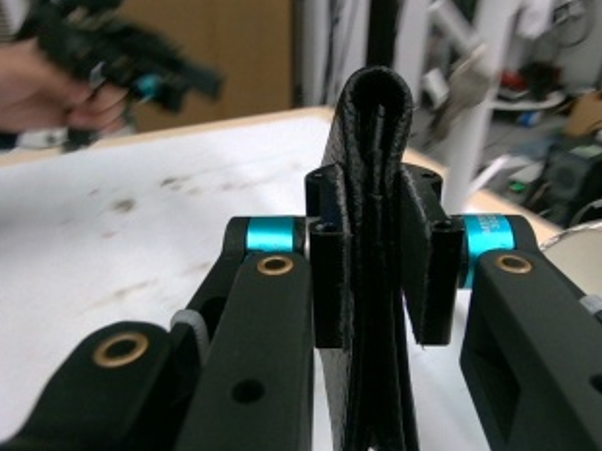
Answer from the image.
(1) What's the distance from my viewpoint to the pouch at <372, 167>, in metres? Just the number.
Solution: 0.106
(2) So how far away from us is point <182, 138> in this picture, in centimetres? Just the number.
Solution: 63.5
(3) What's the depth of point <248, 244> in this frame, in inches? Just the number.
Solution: 3.5
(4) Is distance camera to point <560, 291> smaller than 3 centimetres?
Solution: No
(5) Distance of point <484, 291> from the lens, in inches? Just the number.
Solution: 2.8
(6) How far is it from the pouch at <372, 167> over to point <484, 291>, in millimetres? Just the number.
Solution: 46
